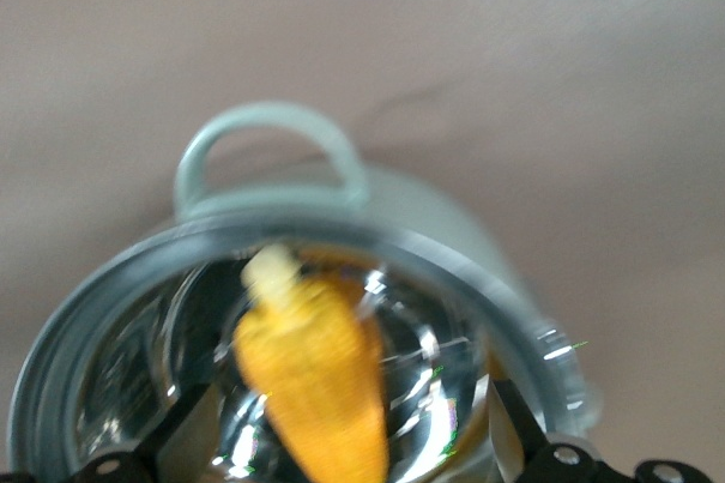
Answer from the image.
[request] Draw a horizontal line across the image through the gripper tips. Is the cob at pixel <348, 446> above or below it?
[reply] below
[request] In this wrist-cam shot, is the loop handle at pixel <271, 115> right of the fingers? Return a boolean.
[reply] false
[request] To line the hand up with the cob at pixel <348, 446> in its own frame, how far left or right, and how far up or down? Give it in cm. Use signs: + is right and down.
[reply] [-0.6, 4.5]
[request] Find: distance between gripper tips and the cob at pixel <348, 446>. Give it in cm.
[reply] 5.7
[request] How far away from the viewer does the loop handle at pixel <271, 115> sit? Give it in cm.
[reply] 28.9
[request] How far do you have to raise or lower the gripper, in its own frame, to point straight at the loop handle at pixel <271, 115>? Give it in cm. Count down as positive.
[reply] -10.9
